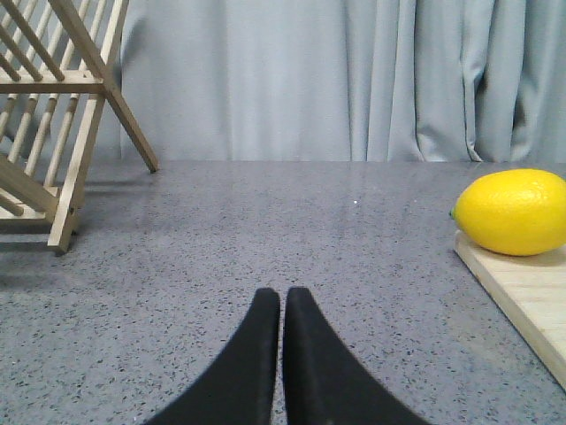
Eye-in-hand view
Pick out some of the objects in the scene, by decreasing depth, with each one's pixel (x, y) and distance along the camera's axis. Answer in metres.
light gray curtain: [248, 80], 0.672 m
yellow plastic lemon: [522, 212], 0.312 m
wooden cutting board: [531, 290], 0.294 m

